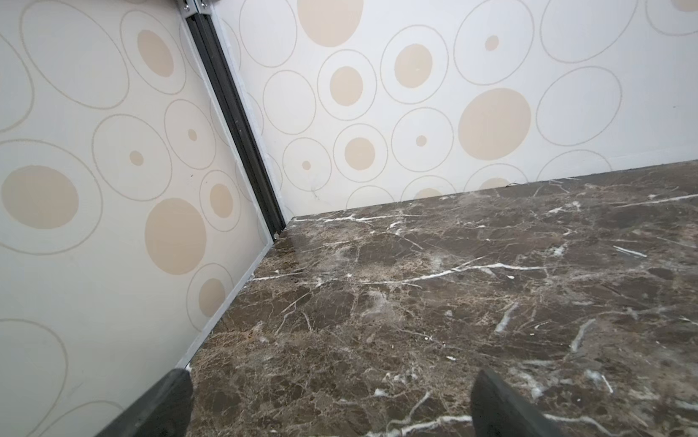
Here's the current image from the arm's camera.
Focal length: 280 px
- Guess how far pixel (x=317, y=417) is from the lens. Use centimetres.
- ~23.6 centimetres
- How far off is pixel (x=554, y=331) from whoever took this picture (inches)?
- ~10.1 inches
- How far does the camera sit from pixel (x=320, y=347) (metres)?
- ~0.296 metres
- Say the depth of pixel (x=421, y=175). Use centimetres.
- ~53.7 centimetres
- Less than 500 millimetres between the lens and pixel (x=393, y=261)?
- yep
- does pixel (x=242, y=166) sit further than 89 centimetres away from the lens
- nope
